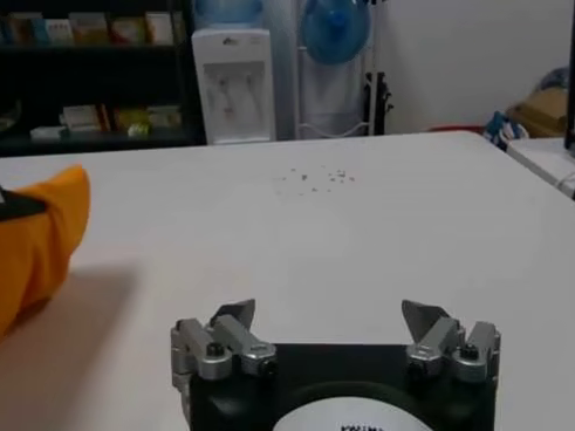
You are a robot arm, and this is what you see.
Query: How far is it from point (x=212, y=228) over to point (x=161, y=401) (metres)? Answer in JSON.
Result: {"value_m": 0.220}
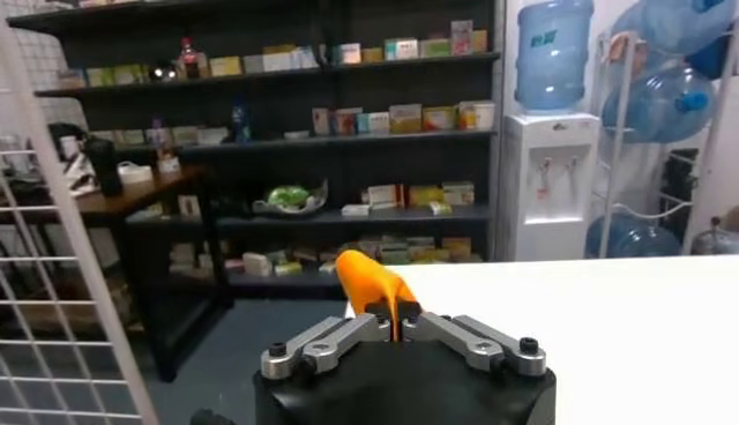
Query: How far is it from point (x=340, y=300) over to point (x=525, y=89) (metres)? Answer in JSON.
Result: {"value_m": 1.318}
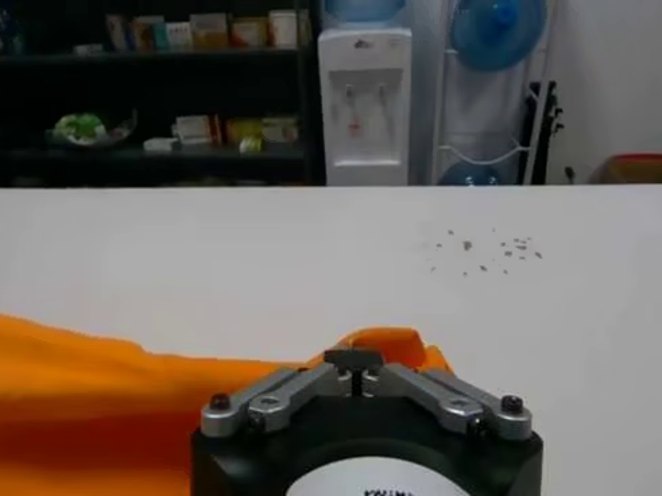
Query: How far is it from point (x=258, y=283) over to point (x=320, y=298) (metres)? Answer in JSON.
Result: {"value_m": 0.068}
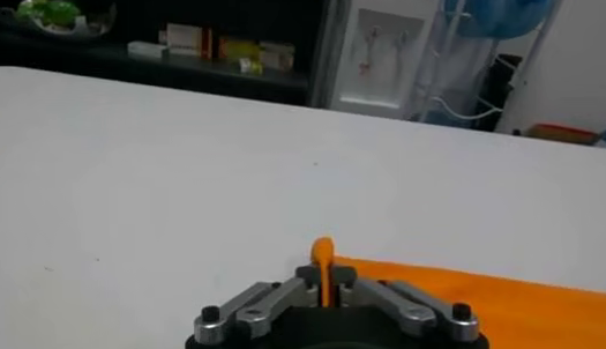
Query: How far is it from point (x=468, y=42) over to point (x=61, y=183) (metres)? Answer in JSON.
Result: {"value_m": 1.797}
